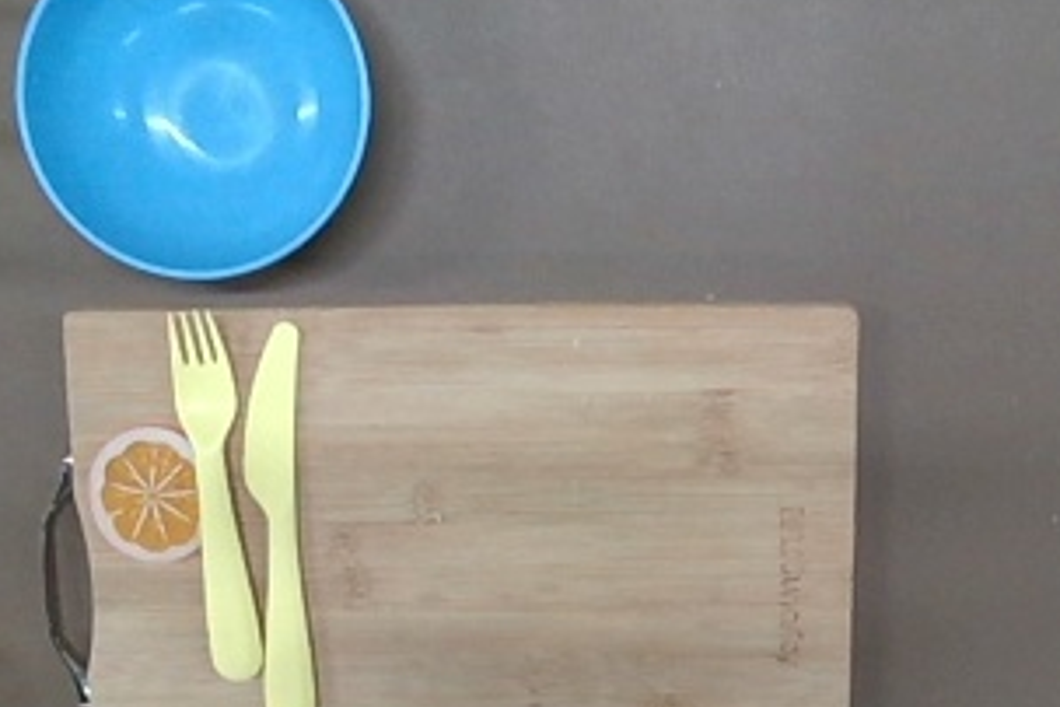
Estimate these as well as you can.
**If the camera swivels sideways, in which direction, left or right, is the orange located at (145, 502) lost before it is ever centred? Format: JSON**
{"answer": "right"}

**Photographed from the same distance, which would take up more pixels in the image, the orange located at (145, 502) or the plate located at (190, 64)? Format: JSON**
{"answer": "the plate"}

